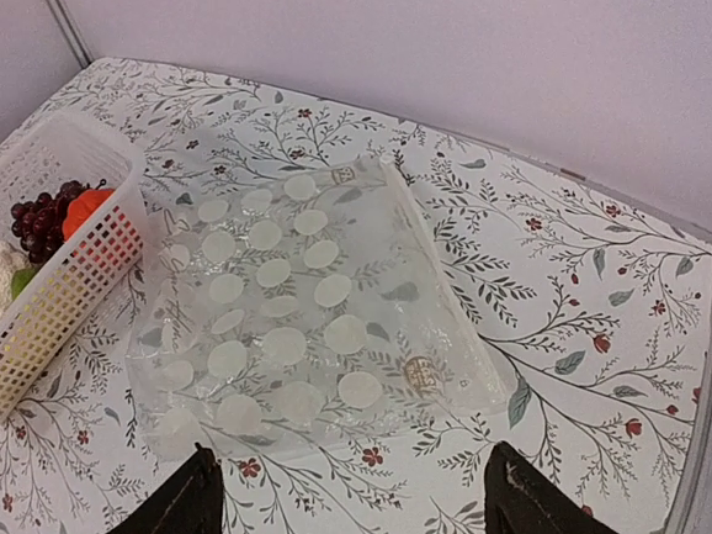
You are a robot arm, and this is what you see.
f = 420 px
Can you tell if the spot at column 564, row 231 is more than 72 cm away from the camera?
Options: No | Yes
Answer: No
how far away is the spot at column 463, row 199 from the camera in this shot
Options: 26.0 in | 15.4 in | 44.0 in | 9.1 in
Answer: 15.4 in
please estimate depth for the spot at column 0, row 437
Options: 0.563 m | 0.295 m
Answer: 0.295 m
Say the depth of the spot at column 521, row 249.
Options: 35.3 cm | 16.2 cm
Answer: 35.3 cm
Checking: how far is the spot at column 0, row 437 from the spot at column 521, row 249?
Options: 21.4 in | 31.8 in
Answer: 21.4 in
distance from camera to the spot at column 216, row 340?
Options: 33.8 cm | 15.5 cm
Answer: 33.8 cm
